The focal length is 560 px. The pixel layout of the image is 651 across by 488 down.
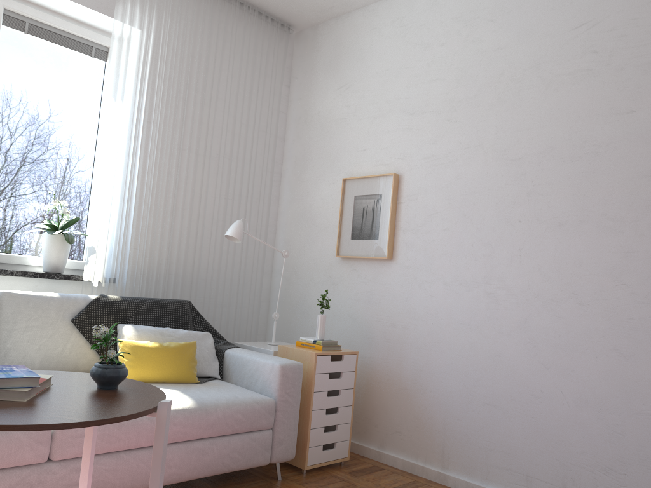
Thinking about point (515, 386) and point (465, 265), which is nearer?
point (515, 386)

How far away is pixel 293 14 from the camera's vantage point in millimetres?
4022

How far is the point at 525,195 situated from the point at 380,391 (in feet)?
4.63

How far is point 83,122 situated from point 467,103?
2.29 m

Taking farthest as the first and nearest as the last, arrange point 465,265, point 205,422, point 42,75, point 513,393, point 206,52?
1. point 206,52
2. point 42,75
3. point 465,265
4. point 513,393
5. point 205,422

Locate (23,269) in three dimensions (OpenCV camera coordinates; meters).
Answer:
(-1.71, 0.09, 3.19)

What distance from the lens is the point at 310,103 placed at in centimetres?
410

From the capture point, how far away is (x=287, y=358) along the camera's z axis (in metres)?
3.13

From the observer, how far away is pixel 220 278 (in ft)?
12.5

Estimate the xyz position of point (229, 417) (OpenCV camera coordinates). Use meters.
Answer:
(-0.43, 0.74, 2.54)

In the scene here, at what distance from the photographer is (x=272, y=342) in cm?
358

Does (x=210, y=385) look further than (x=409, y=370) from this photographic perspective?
No

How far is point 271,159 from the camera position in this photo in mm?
4059

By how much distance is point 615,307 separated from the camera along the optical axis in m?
2.52

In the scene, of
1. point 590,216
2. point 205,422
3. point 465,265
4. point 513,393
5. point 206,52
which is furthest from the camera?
point 206,52

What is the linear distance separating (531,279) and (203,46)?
2482 millimetres

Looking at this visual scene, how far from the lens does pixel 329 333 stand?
372 cm

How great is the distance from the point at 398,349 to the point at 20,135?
97.9 inches

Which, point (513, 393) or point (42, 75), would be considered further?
point (42, 75)

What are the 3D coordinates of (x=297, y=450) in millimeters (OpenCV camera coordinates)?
(-147, 1045, 2998)

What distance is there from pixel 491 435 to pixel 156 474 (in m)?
2.03

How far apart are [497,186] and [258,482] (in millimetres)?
1950

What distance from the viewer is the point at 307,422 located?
297 centimetres
